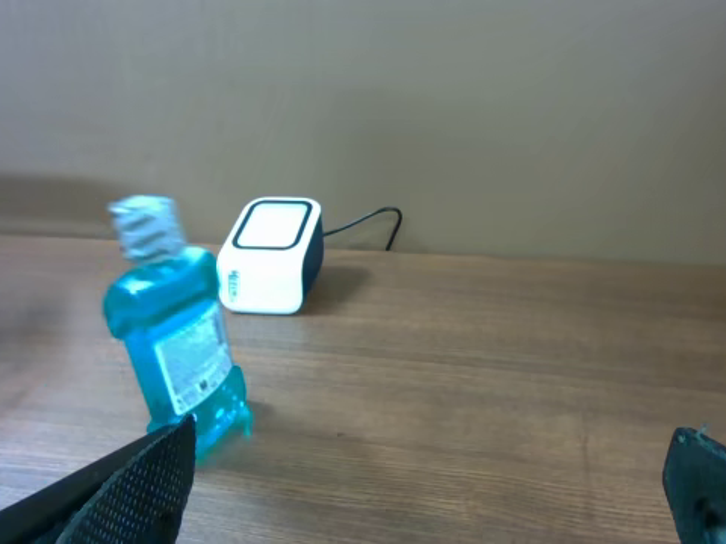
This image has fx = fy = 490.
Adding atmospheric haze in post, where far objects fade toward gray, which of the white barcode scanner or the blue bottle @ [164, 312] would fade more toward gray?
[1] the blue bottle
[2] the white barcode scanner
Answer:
[2] the white barcode scanner
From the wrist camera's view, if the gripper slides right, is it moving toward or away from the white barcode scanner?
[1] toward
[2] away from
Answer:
[2] away from
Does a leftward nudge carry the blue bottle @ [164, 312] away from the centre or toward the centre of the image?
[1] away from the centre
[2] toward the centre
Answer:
[1] away from the centre
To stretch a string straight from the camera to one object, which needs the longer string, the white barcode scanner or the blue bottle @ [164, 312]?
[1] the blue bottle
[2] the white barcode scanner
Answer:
[2] the white barcode scanner
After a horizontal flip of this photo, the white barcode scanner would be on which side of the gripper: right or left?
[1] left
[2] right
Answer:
[2] right
